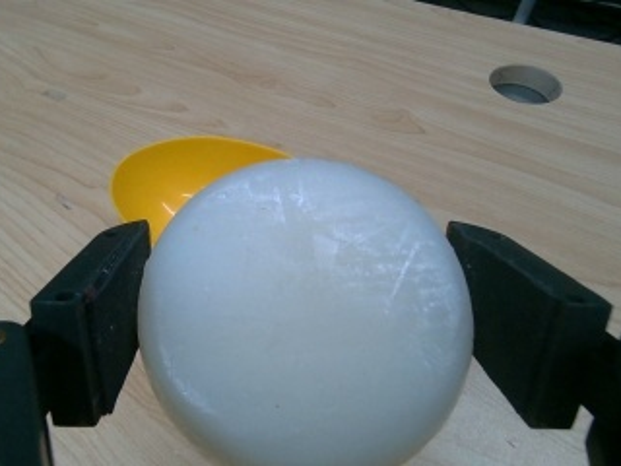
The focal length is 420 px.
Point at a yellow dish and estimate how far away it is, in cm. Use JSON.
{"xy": [165, 171], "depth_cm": 22.1}
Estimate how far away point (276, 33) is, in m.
0.379
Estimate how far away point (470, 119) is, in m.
0.297
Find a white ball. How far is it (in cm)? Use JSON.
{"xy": [305, 325], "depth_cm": 7.3}
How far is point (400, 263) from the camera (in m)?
0.078
